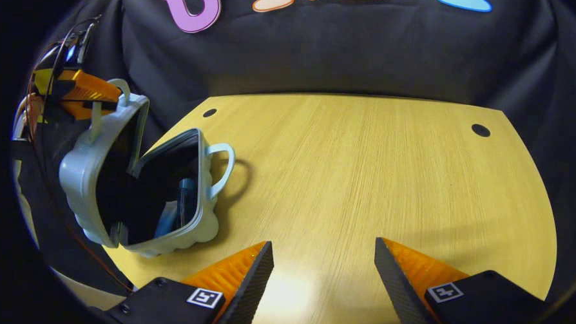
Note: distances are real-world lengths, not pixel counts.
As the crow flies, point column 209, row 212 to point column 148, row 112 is 1045 mm.
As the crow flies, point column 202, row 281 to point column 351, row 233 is 253 mm.
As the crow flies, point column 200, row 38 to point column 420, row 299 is 876 mm.
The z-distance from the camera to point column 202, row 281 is 89 mm.
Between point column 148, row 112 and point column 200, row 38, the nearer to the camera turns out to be point column 200, row 38.
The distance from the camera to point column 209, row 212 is 324 mm.
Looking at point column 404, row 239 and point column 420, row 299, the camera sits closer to point column 420, row 299.
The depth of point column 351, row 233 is 290 mm.
